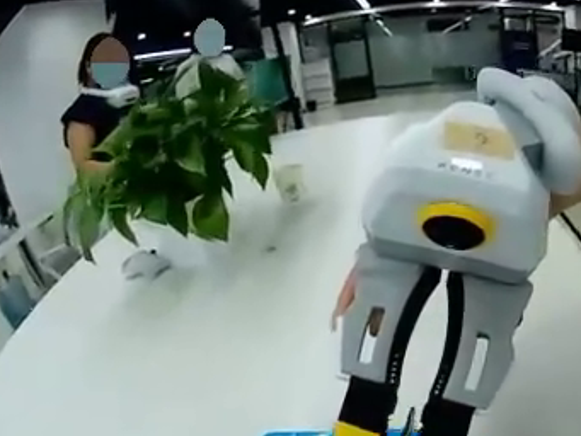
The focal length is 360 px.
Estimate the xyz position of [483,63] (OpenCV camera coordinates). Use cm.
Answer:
(301.4, -279.9, 510.0)

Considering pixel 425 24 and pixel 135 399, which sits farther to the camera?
pixel 425 24

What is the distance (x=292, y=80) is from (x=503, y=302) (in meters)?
1.754

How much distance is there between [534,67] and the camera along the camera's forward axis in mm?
4690

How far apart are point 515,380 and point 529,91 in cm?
26.1

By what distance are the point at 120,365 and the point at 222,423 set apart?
0.733 feet

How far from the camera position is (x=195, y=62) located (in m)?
0.537

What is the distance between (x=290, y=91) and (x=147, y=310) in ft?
4.712

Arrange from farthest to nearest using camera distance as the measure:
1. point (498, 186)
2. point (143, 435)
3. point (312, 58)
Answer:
1. point (312, 58)
2. point (143, 435)
3. point (498, 186)

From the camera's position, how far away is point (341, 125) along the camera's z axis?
157.4 centimetres

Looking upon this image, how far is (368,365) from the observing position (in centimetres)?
14.9

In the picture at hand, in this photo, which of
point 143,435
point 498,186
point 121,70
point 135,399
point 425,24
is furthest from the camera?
point 425,24

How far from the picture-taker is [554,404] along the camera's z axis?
208 millimetres

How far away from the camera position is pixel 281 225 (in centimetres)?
70.1

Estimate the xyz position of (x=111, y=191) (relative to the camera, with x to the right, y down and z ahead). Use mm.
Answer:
(-286, -52, 519)

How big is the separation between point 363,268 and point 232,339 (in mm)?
305

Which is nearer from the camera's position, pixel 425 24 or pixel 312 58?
pixel 425 24

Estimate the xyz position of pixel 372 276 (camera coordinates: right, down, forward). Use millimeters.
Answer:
(39, 28, 167)

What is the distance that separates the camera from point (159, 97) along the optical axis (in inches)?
21.64

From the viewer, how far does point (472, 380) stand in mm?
128

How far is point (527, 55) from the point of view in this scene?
4.688m

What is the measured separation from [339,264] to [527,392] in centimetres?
32.1
